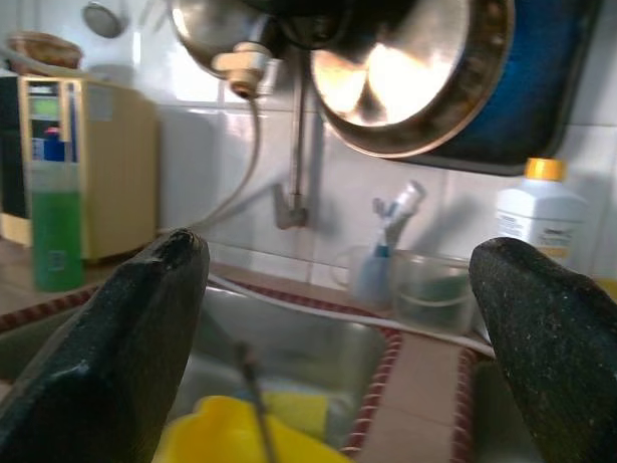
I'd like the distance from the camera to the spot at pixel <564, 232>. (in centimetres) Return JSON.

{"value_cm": 46.3}

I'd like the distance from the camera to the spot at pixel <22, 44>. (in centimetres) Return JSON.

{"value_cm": 67.6}

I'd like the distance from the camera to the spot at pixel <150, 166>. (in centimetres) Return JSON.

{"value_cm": 73.7}

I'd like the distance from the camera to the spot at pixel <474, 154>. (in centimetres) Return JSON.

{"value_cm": 52.9}

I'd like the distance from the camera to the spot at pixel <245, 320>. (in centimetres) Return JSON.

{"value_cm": 63.7}

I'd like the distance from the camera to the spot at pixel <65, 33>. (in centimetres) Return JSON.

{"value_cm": 81.8}

